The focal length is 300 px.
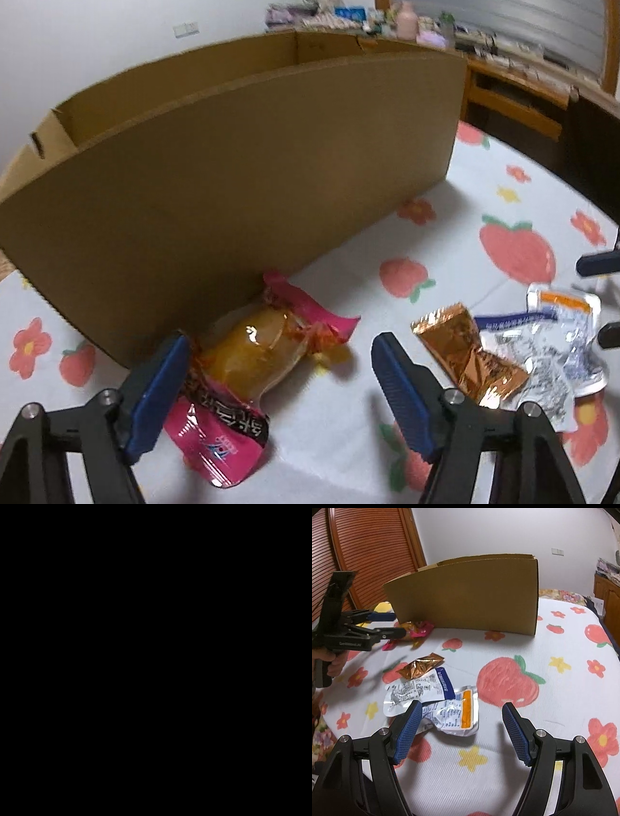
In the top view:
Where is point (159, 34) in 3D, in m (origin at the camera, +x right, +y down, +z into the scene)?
(-0.916, -1.411, 1.310)

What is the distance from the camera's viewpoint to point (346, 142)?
0.14 m

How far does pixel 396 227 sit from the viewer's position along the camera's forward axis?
21.5cm

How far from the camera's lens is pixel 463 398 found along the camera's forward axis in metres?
0.07

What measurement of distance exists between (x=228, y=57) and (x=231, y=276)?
269mm

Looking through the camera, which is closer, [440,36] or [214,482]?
[214,482]

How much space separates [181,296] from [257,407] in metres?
0.07

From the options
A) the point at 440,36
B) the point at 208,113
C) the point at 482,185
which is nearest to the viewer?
the point at 208,113

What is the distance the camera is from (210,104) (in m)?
0.09

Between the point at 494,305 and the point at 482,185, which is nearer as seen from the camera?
the point at 494,305

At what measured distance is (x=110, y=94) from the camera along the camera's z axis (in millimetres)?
214

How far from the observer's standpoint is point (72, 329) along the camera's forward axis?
156mm

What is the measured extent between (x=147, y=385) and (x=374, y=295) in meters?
0.14

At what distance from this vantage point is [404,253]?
0.20 metres

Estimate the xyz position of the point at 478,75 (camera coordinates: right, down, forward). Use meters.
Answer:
(0.770, -0.782, 0.976)

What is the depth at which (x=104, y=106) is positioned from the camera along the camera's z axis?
21.7cm

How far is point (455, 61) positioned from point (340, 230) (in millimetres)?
154

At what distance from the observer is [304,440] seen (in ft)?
0.39

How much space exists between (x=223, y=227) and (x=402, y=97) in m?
0.12

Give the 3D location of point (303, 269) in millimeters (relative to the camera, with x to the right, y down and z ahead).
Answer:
(-4, 11, 190)

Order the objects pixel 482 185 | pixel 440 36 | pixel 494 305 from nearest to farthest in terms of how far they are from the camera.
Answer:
pixel 494 305, pixel 482 185, pixel 440 36

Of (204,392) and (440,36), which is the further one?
(440,36)
